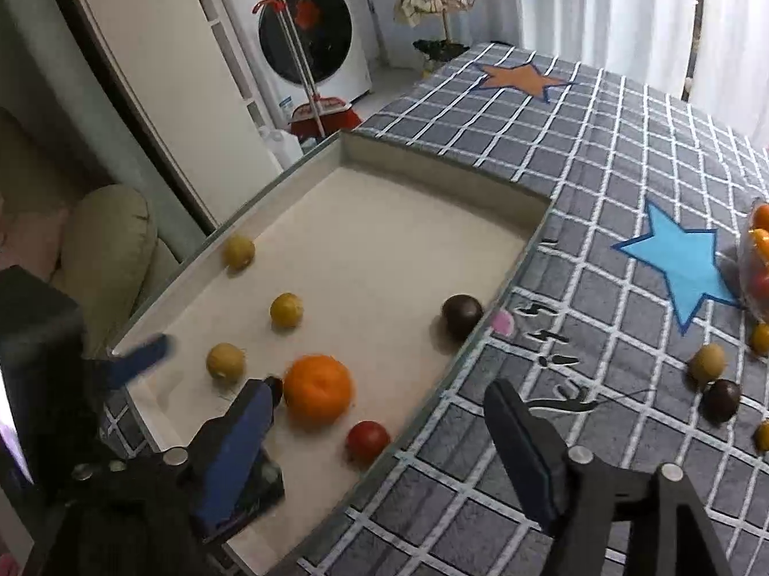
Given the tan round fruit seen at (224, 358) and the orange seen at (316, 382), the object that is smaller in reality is the tan round fruit.
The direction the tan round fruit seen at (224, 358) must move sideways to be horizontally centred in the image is right.
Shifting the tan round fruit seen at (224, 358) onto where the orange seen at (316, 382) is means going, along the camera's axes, 6.4 cm to the right, 0.4 cm down and 2.9 cm back.
